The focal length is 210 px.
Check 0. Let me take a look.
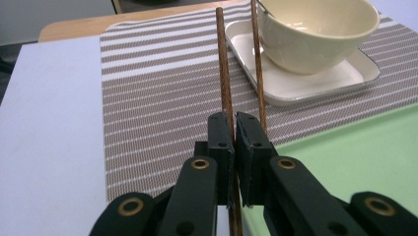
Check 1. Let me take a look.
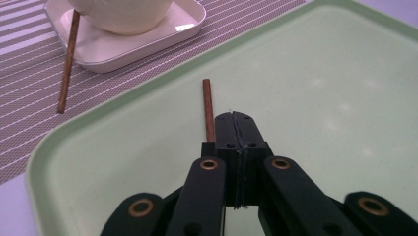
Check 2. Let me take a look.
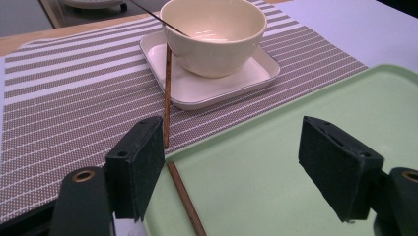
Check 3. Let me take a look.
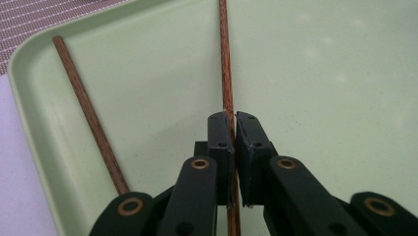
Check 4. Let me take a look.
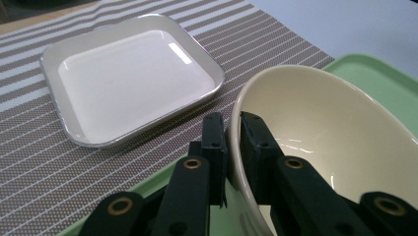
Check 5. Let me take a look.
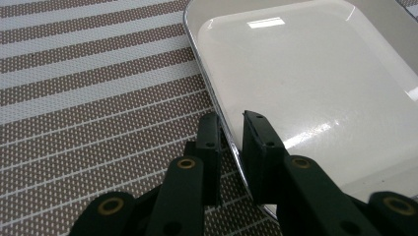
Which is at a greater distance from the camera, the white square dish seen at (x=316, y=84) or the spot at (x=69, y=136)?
white square dish seen at (x=316, y=84)

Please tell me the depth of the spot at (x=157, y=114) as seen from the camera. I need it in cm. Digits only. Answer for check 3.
14.4

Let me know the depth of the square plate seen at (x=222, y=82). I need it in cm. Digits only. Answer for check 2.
26.6

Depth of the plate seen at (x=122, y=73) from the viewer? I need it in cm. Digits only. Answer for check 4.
22.9

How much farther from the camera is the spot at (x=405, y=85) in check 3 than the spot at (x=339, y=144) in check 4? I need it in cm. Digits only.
2.7

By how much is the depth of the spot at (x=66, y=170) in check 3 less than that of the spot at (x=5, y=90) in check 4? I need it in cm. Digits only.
8.6

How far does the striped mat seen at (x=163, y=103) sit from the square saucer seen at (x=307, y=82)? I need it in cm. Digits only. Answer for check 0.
16.3

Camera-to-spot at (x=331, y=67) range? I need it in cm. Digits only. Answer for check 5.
14.2

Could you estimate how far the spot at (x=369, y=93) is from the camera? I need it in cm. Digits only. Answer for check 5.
13.4

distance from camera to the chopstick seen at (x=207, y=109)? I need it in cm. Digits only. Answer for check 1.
18.1

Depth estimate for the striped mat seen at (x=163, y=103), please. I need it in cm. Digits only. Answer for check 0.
22.3

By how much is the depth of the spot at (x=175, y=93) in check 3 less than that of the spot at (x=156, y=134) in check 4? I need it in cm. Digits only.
3.6

